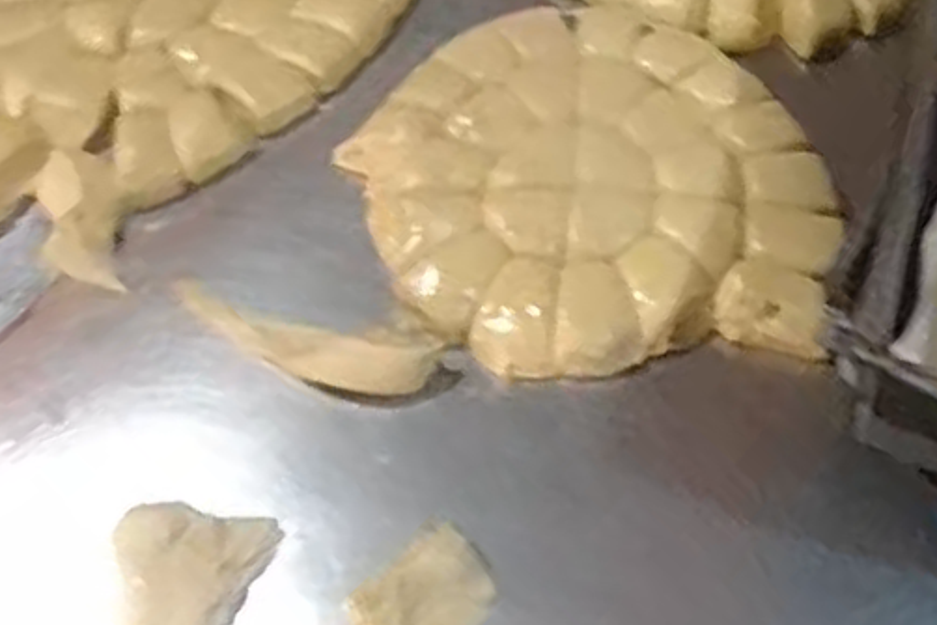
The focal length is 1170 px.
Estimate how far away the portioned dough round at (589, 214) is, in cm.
67.8
